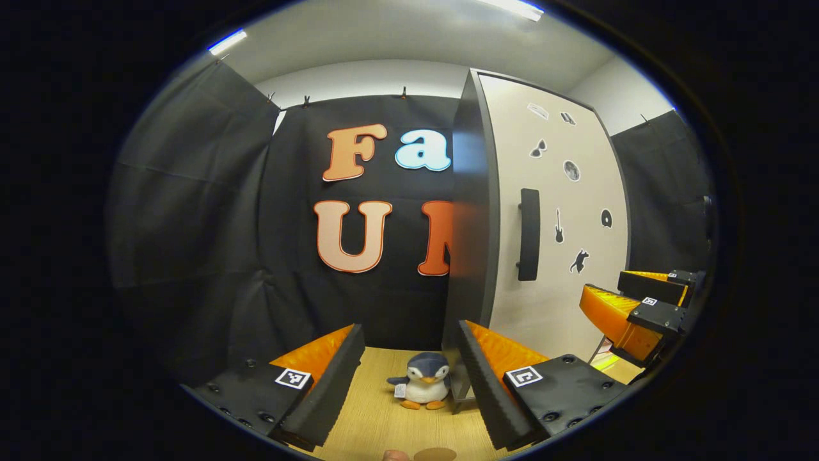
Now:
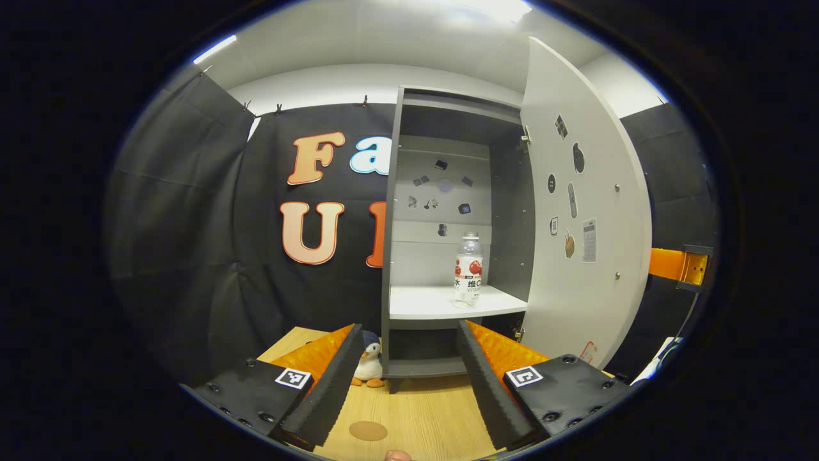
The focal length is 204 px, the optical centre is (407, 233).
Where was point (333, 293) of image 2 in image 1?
[378, 305]
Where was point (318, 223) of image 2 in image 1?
[361, 225]
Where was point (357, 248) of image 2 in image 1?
[408, 254]
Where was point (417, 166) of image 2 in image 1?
hidden
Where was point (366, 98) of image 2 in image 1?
[405, 90]
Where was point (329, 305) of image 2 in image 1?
[373, 318]
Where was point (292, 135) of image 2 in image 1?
[324, 127]
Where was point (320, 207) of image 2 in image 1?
[362, 207]
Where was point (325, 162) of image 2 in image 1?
[366, 157]
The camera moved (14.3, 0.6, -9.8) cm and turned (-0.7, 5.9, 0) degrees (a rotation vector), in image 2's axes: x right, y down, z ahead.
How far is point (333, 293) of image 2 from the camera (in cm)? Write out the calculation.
Same point in image 1: (378, 305)
Lens distortion: too large to triangulate
Depth ≈ 84.9 cm
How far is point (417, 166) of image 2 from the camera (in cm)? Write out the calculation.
Same point in image 1: hidden, so can't triangulate
Depth ≈ 72.9 cm
